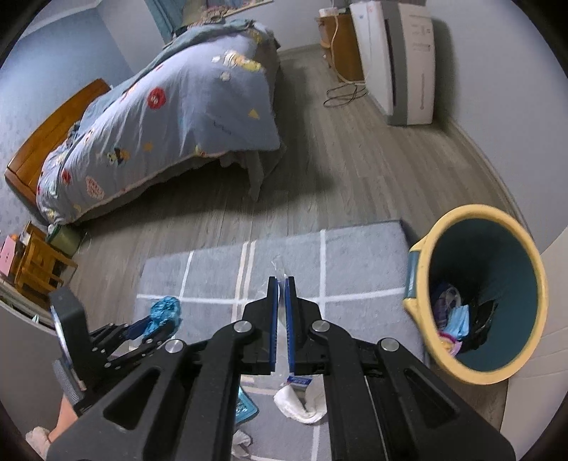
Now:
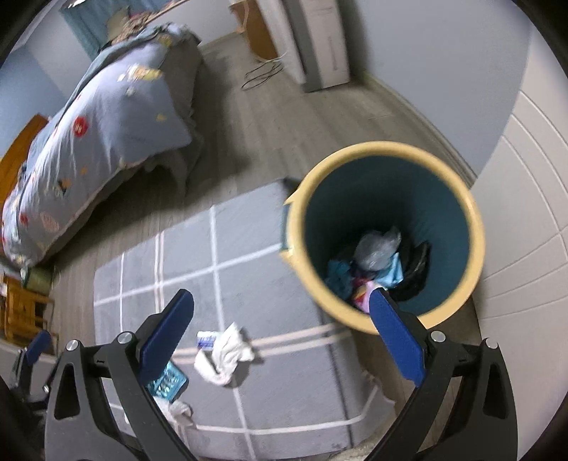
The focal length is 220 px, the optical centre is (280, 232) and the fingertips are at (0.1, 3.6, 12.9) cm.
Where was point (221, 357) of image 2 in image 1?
[317, 397]
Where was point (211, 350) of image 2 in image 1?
[304, 387]
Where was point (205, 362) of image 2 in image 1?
[292, 398]
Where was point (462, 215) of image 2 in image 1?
[536, 286]
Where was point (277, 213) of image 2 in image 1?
[398, 255]
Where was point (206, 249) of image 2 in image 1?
[313, 276]
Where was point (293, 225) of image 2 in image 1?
[422, 273]
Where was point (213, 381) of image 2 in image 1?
[297, 418]
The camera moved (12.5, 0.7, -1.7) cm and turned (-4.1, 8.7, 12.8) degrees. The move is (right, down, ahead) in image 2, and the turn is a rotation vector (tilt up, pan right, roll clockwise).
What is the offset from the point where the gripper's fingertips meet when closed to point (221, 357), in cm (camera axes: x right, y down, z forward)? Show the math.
In image 1: (317, 397)
Lens distortion: too large to triangulate
Depth by eye ≈ 23.3 cm
Right of the camera ≈ -7.4 cm
Down from the camera ≈ 15.5 cm
From the fingertips = (right, down, depth) - fingertips = (-7.4, 15.5, 23.3) - (0.1, 3.6, 12.9) = (-7.5, 11.9, 10.4) cm
Between the fingers? no
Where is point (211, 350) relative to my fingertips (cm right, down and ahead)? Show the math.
In image 1: (304, 387)
Lens distortion: too large to triangulate
Depth by eye ≈ 25.1 cm
Right of the camera ≈ -9.2 cm
Down from the camera ≈ 15.7 cm
From the fingertips = (right, down, depth) - fingertips = (-9.2, 15.7, 25.1) - (0.1, 3.6, 12.9) = (-9.3, 12.1, 12.2) cm
Between the fingers? no
